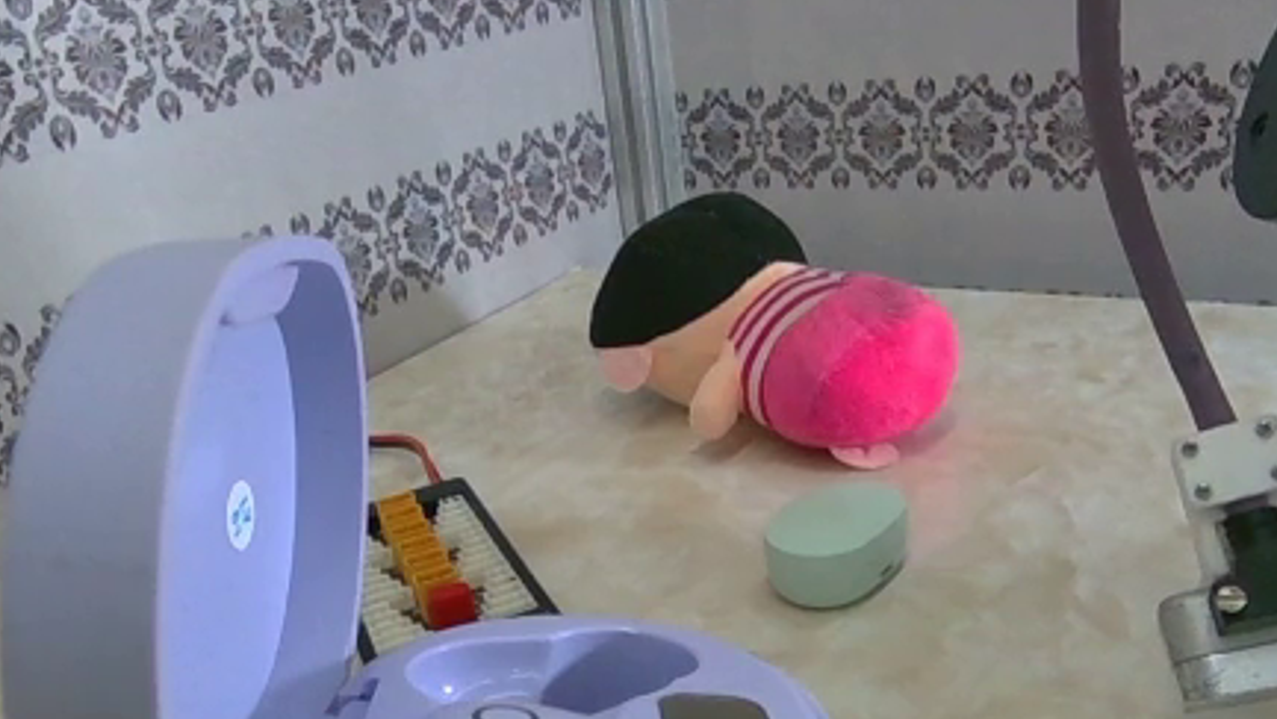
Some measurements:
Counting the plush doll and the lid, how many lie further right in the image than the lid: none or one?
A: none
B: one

B

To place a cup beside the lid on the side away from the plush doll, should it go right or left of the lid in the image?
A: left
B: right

A

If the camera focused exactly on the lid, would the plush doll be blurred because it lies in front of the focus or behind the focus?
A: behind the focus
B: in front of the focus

A

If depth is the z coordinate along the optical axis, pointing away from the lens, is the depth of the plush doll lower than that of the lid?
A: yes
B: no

B

